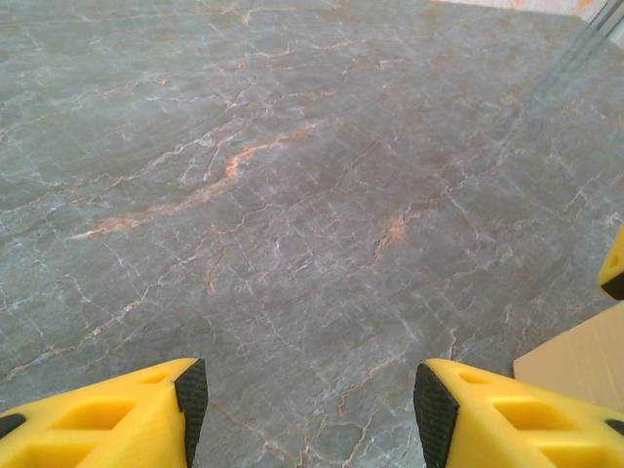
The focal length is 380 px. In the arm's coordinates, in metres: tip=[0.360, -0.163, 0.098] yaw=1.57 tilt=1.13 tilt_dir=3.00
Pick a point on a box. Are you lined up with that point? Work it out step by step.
Box: pixel (580, 356)
Going straight down, the gripper lands at: (257, 440)
Offset right in the picture ≈ 0.134 m
Offset up in the picture ≈ 0.031 m
Picture right, in the arm's axes = (cos(yaw), sin(yaw)) = (cos(1.57), sin(1.57)) = (0.001, 1.000)
Picture up, in the arm's axes = (-sin(yaw), cos(yaw)) = (-1.000, 0.001)
Move = offset right * picture right + offset up * picture up = 0.134 * (0.001, 1.000) + 0.031 * (-1.000, 0.001) = (-0.031, 0.134) m
Target = tip + move = (0.360, -0.163) + (-0.031, 0.134) = (0.329, -0.029) m
Distance to move = sqrt((-0.031)^2 + 0.134^2) = 0.138 m
Lined up (within 0.02 m)? 0.138 >= 0.02, so no
